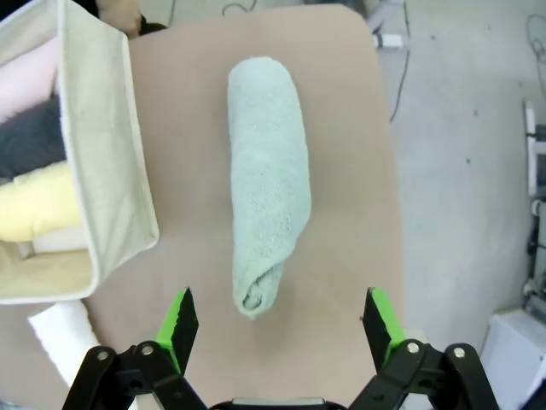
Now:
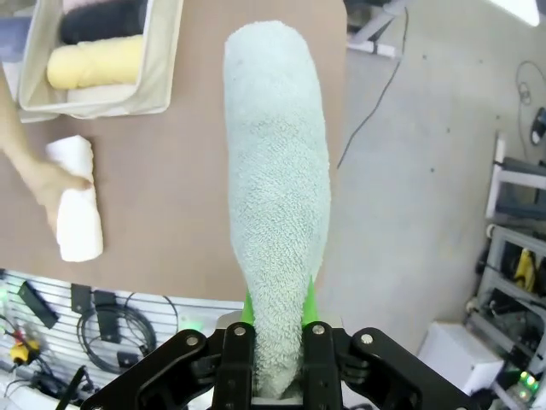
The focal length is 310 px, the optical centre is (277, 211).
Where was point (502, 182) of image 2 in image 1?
[539, 154]
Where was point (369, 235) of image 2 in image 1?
[416, 246]
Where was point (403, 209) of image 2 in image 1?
[446, 211]
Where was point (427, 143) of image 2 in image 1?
[457, 133]
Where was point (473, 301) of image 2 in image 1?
[530, 284]
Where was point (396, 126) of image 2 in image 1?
[421, 123]
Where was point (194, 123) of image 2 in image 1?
[200, 253]
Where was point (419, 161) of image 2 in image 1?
[453, 155]
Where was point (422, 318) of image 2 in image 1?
[482, 313]
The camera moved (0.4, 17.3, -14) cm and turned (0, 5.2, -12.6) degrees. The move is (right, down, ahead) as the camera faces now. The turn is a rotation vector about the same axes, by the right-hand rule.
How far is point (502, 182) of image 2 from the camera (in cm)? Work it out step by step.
Match in image 1: (539, 154)
Lens distortion: too large to triangulate
Depth ≈ 154.2 cm
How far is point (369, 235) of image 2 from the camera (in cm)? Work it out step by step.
Match in image 1: (416, 246)
Lens distortion: too large to triangulate
Depth ≈ 157.3 cm
